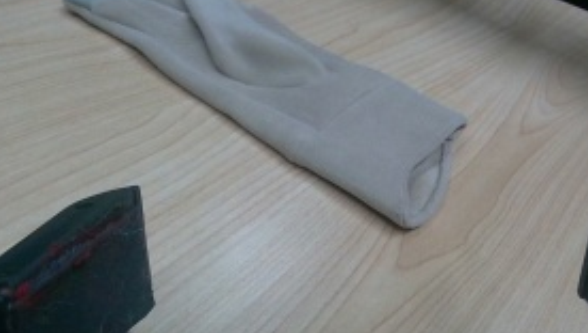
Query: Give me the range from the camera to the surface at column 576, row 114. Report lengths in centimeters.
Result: 26.6 centimeters
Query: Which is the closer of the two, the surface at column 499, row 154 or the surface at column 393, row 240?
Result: the surface at column 393, row 240
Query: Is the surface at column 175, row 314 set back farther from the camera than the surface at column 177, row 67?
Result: no
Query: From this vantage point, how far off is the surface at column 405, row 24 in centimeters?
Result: 32.8 centimeters
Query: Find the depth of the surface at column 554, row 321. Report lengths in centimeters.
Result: 15.5 centimeters
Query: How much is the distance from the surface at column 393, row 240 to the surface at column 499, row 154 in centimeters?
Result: 8.9 centimeters
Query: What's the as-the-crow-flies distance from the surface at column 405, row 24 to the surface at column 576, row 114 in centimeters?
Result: 12.8 centimeters
